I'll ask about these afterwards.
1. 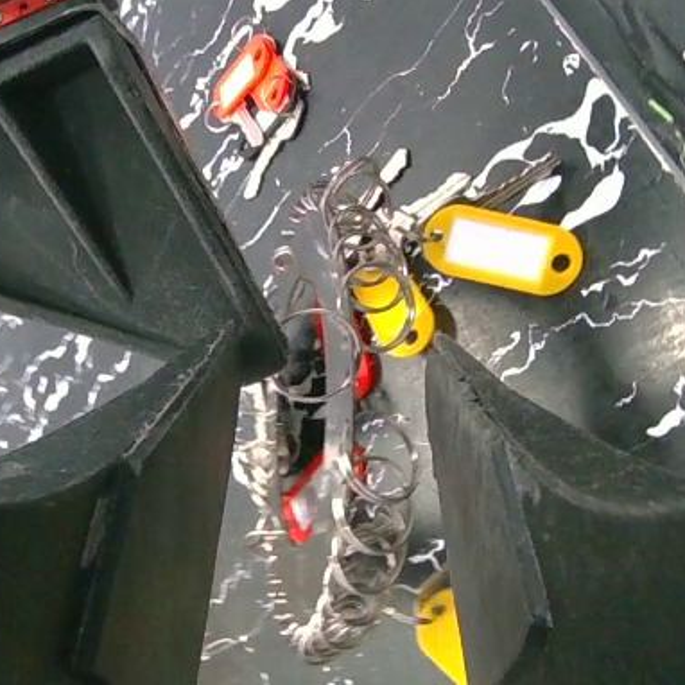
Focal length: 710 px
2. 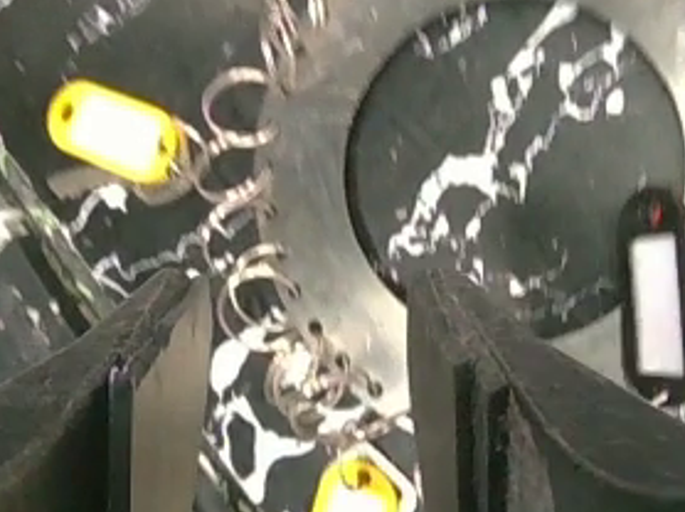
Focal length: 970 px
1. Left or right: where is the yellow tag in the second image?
left
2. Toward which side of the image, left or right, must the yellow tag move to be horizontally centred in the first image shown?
left
